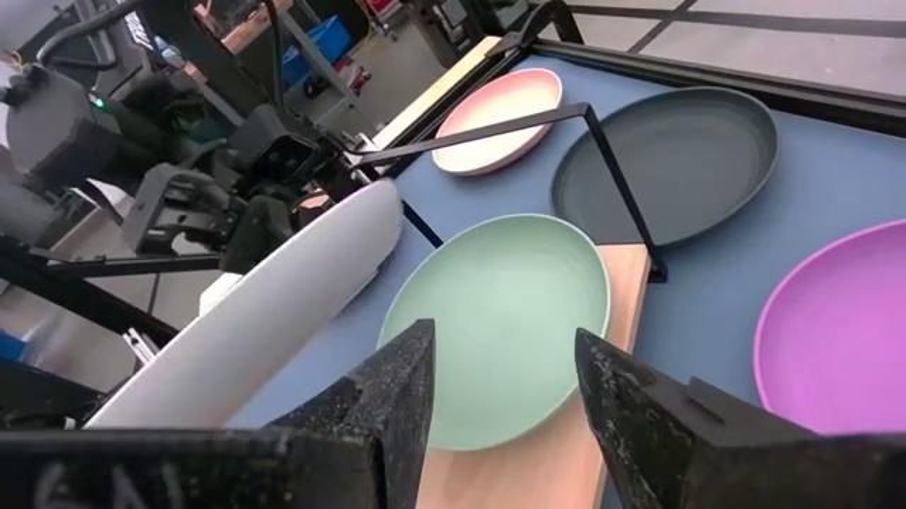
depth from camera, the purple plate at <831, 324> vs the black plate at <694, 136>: closer
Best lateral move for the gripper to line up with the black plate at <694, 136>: right.
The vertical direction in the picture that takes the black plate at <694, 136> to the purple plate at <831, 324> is down.
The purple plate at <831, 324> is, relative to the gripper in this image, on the right.
